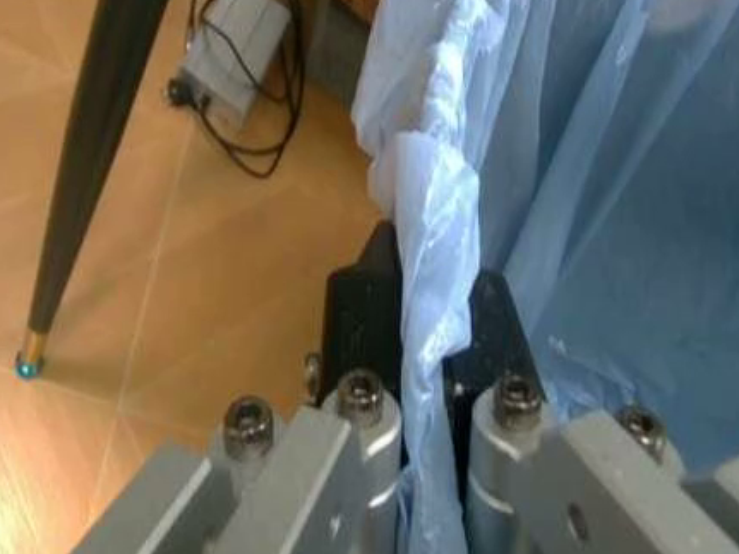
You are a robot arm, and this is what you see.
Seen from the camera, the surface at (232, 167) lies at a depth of 1.018 metres.
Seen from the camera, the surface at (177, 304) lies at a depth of 0.882 metres.
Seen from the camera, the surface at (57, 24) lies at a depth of 0.946 metres.
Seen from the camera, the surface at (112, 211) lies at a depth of 0.882 metres.
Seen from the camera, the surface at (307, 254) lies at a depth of 1.032 metres.
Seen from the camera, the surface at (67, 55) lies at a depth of 0.934 metres.
